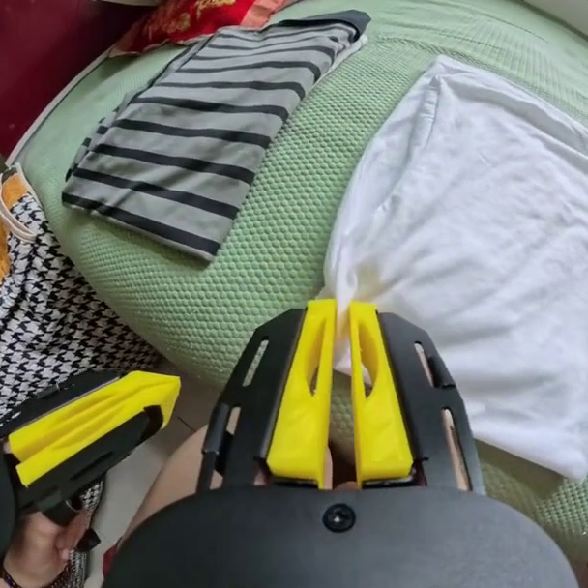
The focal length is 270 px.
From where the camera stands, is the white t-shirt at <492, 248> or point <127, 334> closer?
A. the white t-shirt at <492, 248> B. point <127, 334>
A. the white t-shirt at <492, 248>
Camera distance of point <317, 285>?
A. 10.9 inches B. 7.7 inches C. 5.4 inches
B. 7.7 inches
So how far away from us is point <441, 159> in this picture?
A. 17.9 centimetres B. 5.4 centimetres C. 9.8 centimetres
A. 17.9 centimetres
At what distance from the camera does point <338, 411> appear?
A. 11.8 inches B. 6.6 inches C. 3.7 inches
B. 6.6 inches
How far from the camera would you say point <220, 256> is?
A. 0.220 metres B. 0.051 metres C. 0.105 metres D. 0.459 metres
A. 0.220 metres
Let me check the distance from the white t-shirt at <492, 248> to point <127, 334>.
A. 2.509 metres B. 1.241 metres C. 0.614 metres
C. 0.614 metres
